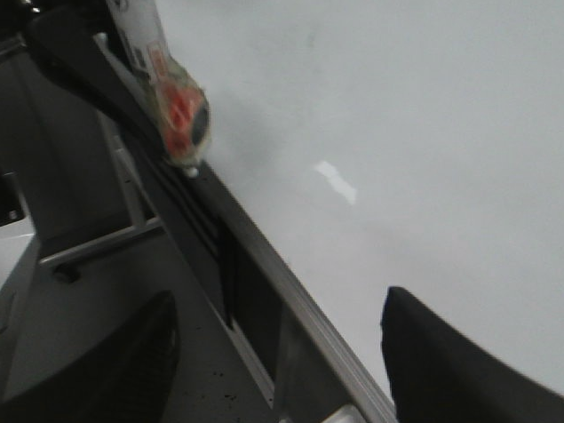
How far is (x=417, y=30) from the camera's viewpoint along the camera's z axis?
1.009 ft

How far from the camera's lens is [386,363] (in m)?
0.112

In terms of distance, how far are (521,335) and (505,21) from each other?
0.189 meters

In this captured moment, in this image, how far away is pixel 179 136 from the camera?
0.182m

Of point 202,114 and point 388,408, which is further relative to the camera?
point 388,408

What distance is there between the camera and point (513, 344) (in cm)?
24.3

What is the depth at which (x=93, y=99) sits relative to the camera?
0.639 feet

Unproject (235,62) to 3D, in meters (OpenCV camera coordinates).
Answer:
(-0.044, -0.142, 0.415)

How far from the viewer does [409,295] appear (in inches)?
4.18

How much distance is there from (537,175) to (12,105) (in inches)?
42.96

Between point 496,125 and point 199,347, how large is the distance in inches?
43.74

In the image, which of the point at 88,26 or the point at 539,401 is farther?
the point at 88,26

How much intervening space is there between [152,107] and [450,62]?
0.675 ft

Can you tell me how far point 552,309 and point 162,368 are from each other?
21.9 centimetres

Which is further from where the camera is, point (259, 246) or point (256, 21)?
point (256, 21)

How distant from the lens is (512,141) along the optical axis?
25.8 centimetres

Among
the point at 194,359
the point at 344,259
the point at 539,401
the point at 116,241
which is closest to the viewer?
the point at 539,401

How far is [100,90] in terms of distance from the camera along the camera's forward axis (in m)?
0.187

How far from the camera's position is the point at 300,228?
13.26 inches

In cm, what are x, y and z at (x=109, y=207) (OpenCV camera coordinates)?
(-52.4, -1.2, 133.3)

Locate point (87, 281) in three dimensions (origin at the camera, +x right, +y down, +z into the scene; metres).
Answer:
(-0.597, 0.213, 1.353)

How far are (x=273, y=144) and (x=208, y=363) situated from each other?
0.970 metres

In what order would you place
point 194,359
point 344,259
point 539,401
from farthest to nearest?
point 194,359
point 344,259
point 539,401
